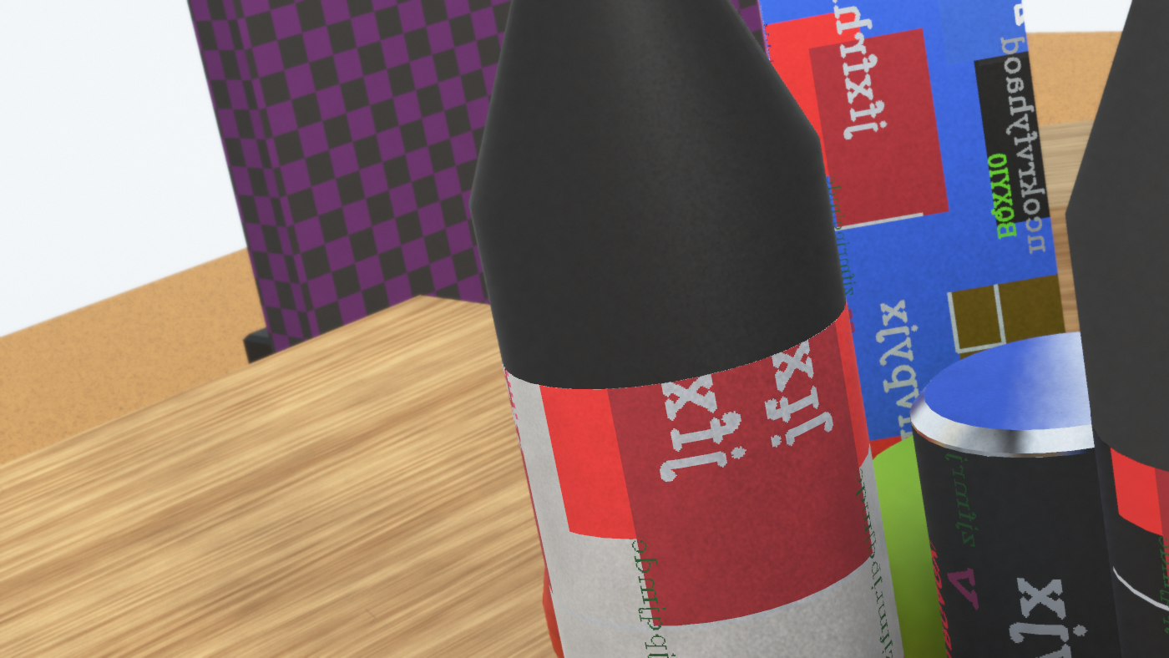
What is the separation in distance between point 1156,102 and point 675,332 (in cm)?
12.5

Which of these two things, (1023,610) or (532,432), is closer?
(532,432)

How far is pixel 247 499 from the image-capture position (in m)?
0.867

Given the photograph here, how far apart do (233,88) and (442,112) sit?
0.167m

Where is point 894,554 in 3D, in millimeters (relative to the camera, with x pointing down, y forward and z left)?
(60, 567, -83)

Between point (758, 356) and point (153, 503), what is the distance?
0.509 meters

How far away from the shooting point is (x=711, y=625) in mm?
442

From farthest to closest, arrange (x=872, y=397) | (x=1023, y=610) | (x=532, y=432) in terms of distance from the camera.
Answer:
(x=872, y=397) > (x=1023, y=610) > (x=532, y=432)

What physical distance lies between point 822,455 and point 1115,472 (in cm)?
9.9

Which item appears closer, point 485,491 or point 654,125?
point 654,125

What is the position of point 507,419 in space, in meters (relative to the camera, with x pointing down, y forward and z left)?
(0.038, 0.901, 0.033)

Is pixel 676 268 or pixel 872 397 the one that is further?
pixel 872 397

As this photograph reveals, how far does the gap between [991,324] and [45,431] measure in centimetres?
376.7

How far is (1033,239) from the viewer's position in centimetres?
60.9

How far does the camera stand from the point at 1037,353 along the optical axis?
1.712 feet

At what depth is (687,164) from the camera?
41.8cm

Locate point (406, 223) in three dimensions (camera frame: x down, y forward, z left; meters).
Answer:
(-0.078, 1.575, 0.132)

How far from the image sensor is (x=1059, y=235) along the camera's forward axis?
5.892 ft

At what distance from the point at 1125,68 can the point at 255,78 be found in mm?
1193

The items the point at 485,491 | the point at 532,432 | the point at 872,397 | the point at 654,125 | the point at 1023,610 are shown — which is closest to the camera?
the point at 654,125

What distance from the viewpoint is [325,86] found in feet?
4.977

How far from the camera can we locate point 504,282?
0.440 meters

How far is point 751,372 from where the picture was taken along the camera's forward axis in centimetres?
42.9
